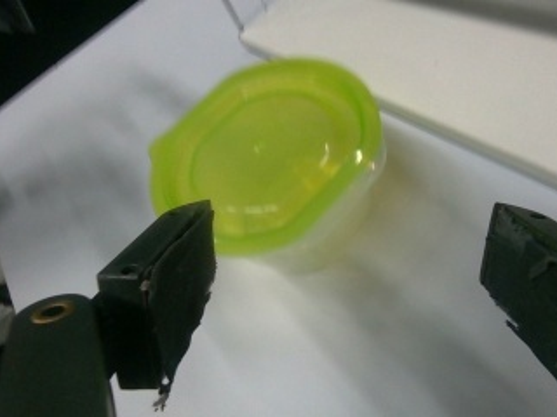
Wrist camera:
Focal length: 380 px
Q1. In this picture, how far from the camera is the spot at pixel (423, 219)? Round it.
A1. around 0.18 metres

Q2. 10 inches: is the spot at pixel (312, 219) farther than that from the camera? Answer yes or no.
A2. no

